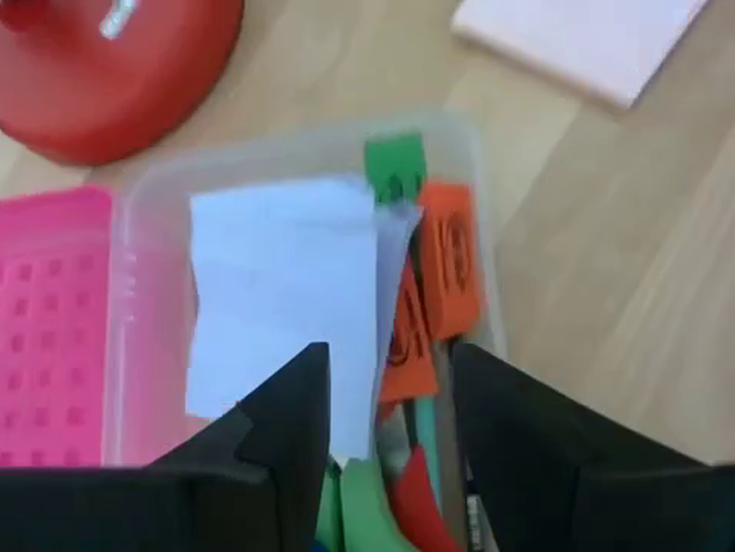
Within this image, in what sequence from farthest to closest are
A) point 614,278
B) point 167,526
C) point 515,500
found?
point 614,278 → point 515,500 → point 167,526

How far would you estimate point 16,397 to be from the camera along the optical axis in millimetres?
207

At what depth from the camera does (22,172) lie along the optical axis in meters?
0.249

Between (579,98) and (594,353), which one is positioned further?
(579,98)

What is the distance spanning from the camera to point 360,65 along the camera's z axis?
0.214m

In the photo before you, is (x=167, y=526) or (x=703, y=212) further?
(x=703, y=212)

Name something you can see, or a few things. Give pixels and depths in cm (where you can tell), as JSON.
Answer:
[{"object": "green eraser", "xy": [392, 163], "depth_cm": 16.5}, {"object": "clear box", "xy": [469, 230]}]

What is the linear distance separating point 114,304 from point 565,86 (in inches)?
7.24

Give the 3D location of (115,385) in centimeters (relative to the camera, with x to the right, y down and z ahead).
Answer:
(-8.5, 3.7, 16.3)

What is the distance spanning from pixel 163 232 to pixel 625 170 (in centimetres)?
17.3

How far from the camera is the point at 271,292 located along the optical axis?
15.3 centimetres

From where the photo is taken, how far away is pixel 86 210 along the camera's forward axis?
0.678 ft

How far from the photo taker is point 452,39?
206mm

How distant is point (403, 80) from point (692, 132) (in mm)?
107

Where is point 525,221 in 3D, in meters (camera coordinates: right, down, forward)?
(0.057, -0.020, 0.181)

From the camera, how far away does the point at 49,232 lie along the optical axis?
217 millimetres

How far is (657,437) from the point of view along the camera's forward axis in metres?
0.156

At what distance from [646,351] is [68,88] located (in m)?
0.256
